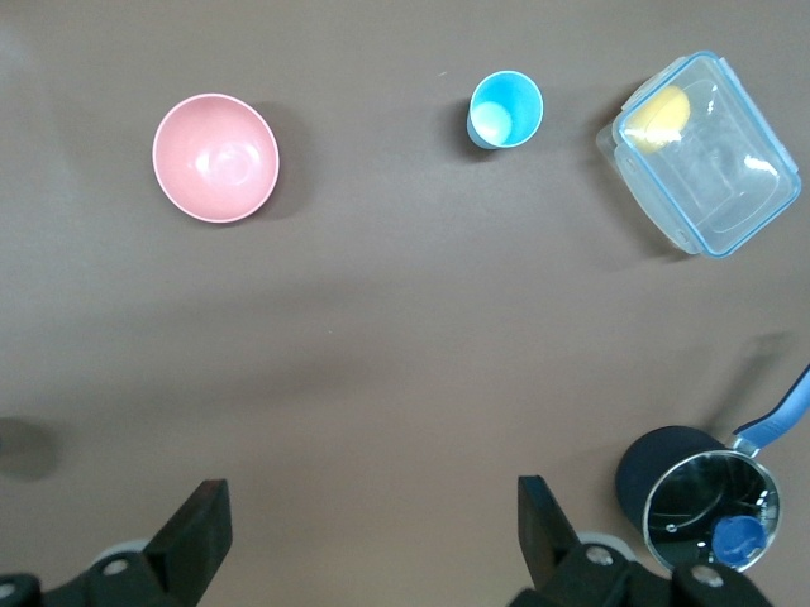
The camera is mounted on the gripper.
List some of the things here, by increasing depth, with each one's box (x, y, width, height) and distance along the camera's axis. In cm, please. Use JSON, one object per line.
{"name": "yellow object", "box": [624, 85, 66, 68], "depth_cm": 52.7}
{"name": "clear plastic container", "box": [597, 52, 204, 206], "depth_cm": 54.4}
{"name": "pink bowl", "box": [153, 94, 125, 129], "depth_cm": 55.6}
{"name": "blue cup", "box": [467, 71, 77, 78], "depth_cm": 56.7}
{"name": "blue plastic lid", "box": [711, 516, 56, 51], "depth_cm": 60.8}

